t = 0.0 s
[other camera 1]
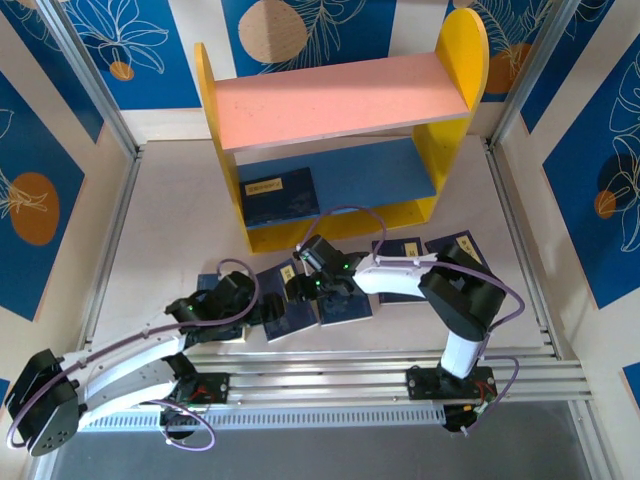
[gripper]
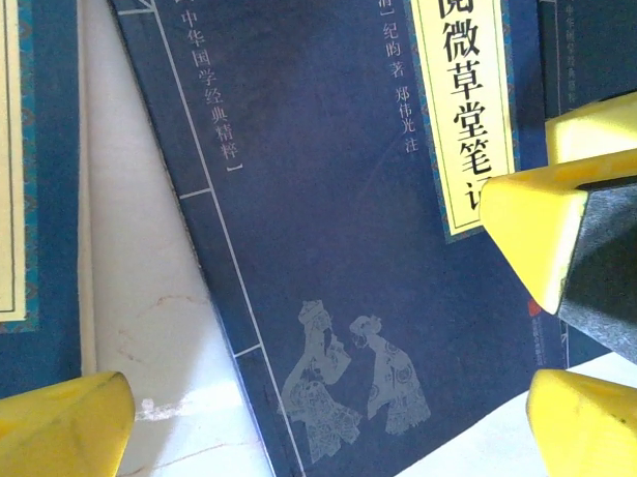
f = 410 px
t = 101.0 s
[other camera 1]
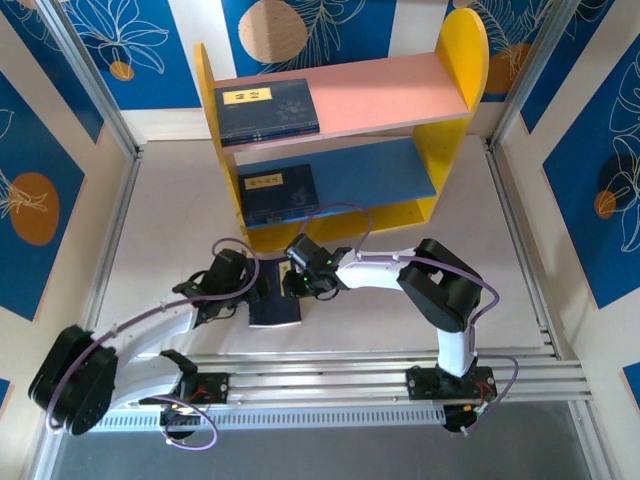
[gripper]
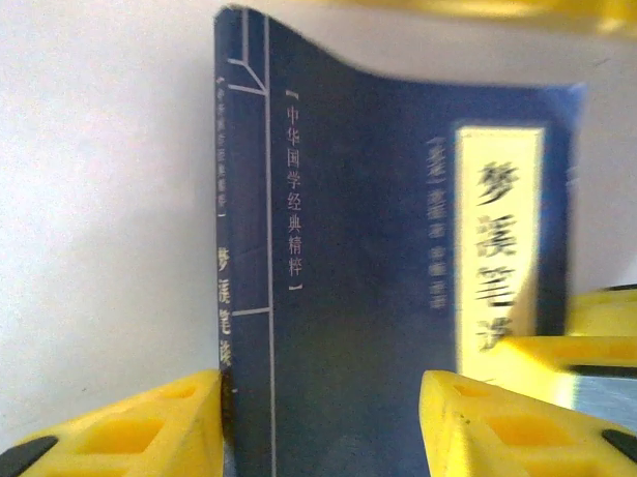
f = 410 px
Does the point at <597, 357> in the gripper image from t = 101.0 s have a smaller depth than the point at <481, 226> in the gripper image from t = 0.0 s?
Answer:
Yep
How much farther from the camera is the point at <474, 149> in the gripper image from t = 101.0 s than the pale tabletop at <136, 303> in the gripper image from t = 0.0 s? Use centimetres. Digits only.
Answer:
2.6
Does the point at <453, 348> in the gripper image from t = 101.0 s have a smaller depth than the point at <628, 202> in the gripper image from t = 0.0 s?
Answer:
Nope
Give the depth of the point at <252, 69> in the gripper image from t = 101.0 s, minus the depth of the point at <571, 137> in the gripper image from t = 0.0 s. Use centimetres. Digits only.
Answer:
-5.7
